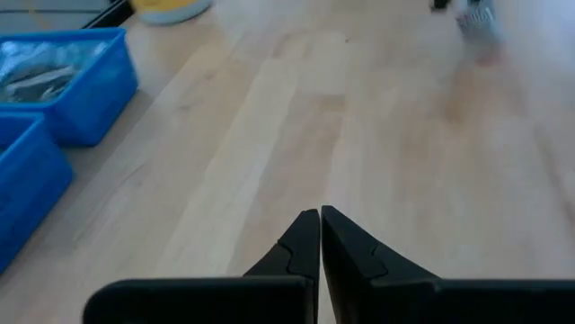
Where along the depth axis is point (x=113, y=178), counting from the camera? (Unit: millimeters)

around 232 mm

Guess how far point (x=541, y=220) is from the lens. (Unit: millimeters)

around 166 mm

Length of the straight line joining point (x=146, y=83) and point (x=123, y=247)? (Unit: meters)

around 0.191 m

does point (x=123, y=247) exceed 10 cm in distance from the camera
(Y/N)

Y

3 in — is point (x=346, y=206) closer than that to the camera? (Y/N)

N

